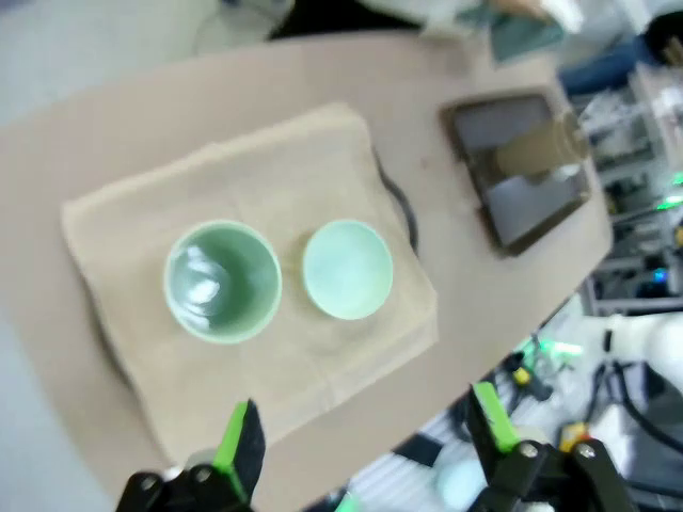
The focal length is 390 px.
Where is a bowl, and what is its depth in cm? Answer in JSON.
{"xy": [347, 258], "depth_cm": 46.9}
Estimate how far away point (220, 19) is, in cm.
136.6
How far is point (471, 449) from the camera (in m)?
0.759
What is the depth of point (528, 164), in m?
0.588
